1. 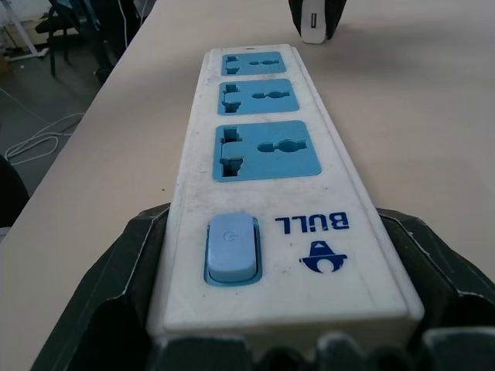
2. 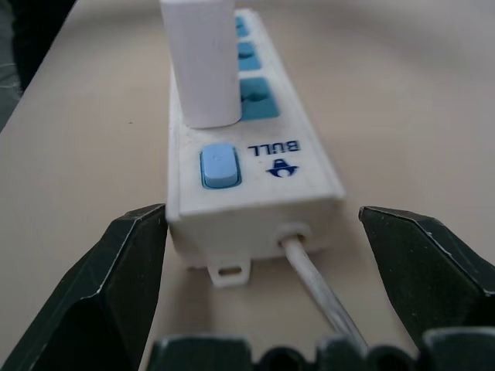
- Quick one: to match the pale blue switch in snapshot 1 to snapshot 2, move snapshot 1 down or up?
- Up
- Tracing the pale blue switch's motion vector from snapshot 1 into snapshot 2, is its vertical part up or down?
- Up
